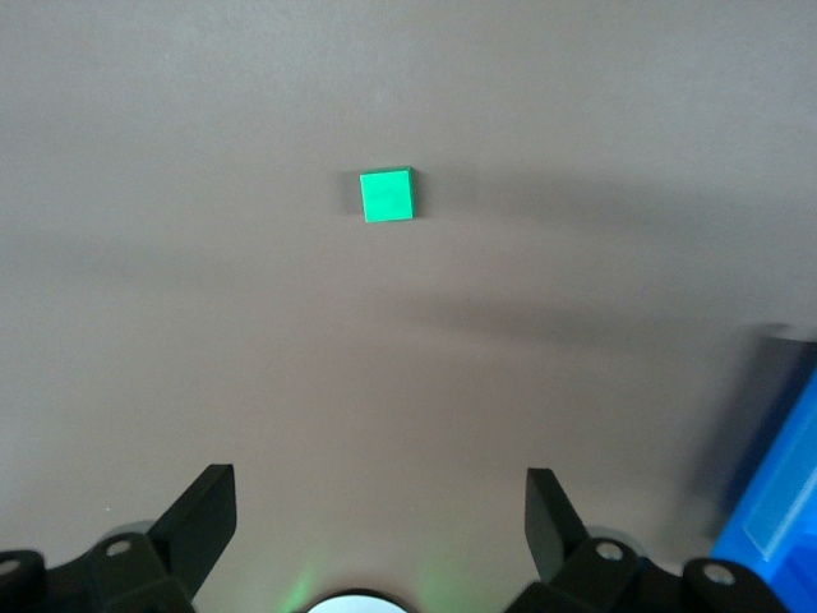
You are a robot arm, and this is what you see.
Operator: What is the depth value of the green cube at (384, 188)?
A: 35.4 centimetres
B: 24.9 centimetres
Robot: A
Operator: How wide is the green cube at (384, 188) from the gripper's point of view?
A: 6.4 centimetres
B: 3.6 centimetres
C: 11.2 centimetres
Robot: B
